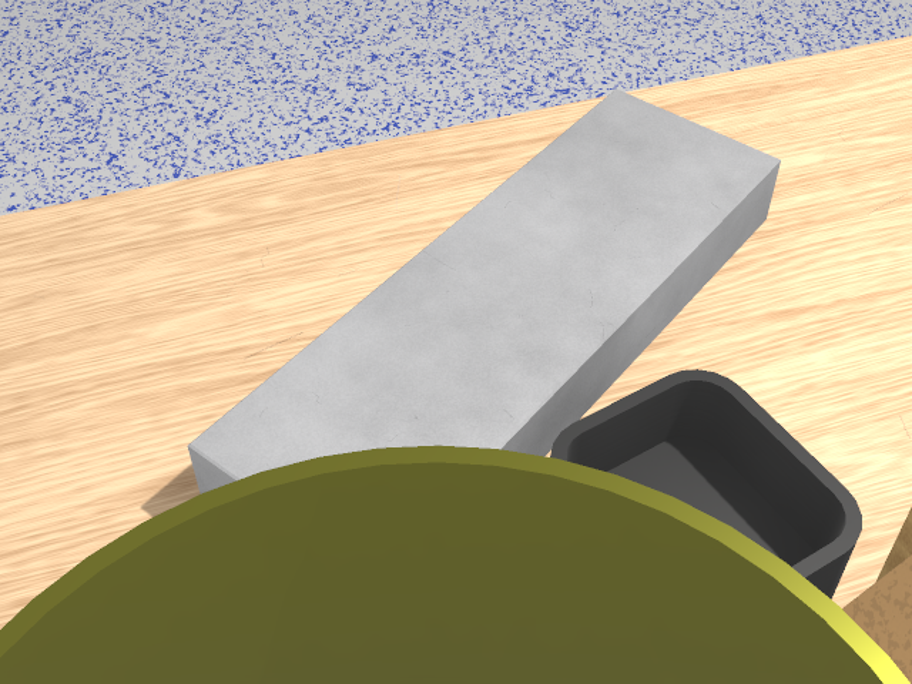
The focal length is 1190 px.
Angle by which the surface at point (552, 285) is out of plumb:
90°
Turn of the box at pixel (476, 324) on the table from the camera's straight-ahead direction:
39°
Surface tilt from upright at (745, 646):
0°
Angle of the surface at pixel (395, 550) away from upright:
0°
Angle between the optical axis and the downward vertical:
43°
